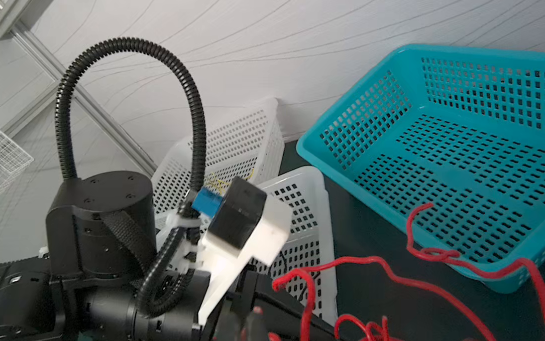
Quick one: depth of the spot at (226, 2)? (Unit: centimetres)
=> 61.3cm.
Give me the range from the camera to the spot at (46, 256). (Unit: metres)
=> 0.257m.
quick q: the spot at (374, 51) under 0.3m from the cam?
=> No.
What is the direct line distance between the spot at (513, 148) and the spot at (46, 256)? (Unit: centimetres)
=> 56.3cm.
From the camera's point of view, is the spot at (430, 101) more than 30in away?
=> No.
